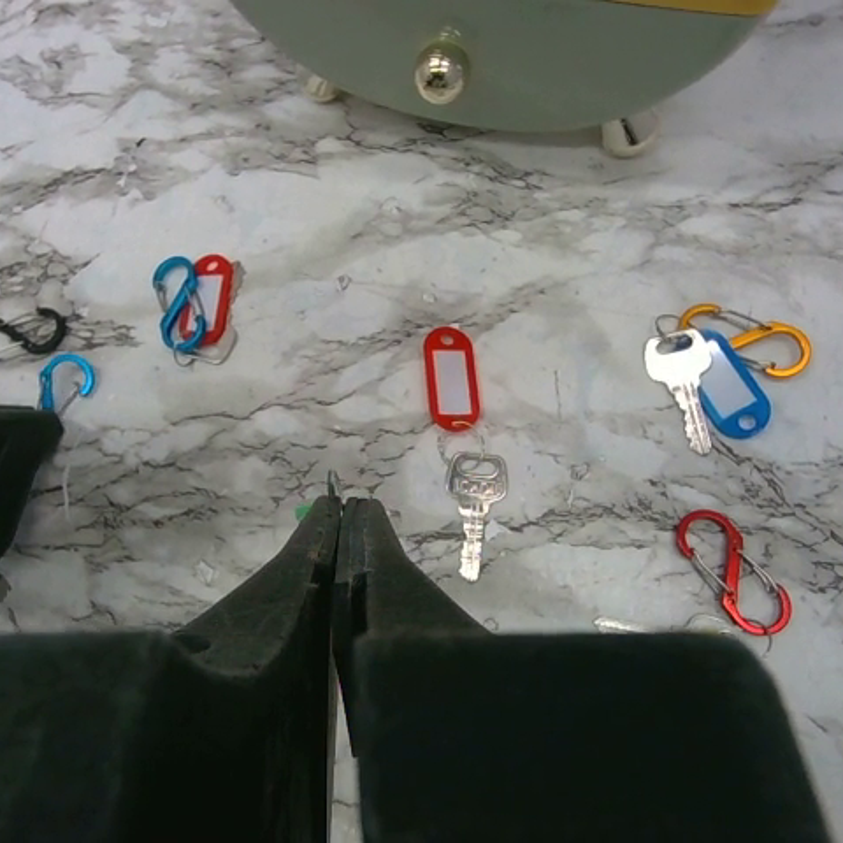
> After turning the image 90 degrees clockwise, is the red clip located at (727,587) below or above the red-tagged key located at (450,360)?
below
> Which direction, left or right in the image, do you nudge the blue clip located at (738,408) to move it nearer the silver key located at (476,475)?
left
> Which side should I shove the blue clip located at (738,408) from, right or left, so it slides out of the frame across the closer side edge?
left
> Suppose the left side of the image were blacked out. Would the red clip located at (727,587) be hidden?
no
